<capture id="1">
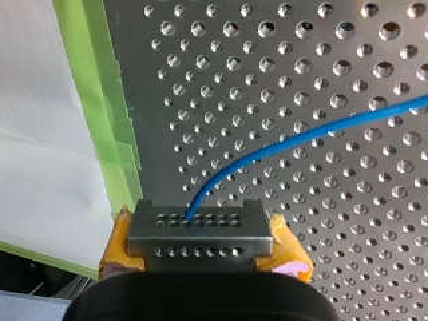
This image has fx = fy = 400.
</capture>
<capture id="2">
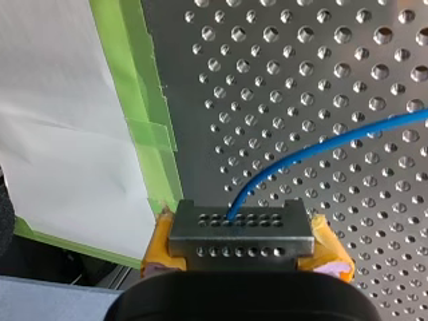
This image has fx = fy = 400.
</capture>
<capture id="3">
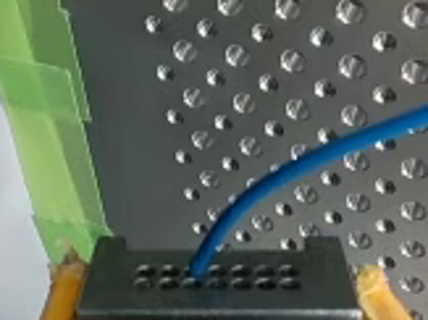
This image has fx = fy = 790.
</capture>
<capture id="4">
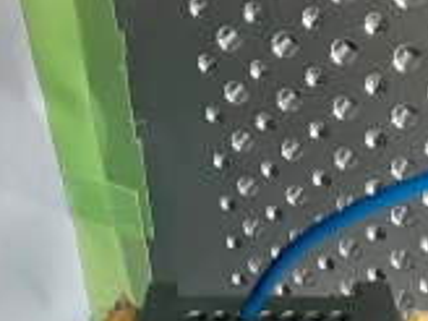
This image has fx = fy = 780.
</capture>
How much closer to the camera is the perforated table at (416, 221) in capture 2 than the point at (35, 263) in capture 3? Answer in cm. 13.7 centimeters.
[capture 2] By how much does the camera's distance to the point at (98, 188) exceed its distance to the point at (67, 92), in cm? 7.3 centimeters.
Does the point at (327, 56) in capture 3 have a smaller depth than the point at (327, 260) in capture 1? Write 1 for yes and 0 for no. 1
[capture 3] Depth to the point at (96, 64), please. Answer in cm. 30.0 centimeters.
